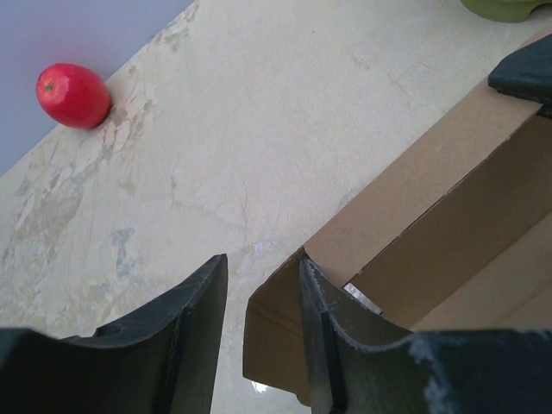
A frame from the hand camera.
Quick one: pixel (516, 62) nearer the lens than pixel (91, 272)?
yes
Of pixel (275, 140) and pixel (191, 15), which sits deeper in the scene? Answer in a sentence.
That's pixel (191, 15).
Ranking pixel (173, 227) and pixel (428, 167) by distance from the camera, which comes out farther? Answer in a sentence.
That's pixel (173, 227).
